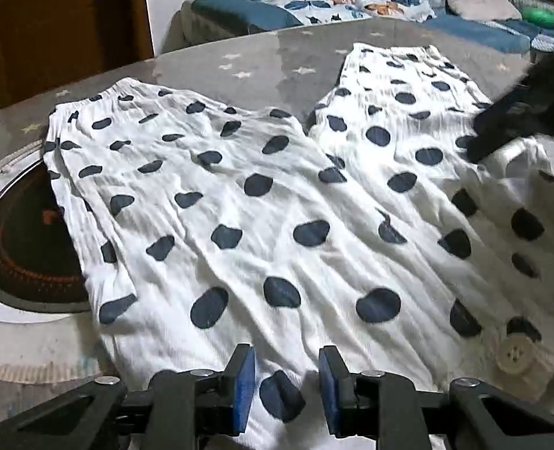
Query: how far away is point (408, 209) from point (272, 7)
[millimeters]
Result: 1573 millimetres.
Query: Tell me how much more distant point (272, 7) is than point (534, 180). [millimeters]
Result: 1299 millimetres.
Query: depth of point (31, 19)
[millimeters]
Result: 1857 millimetres.
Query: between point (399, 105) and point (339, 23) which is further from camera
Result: Point (339, 23).
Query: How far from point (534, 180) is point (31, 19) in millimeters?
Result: 2436 millimetres.
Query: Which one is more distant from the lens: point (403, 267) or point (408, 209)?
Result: Point (408, 209).
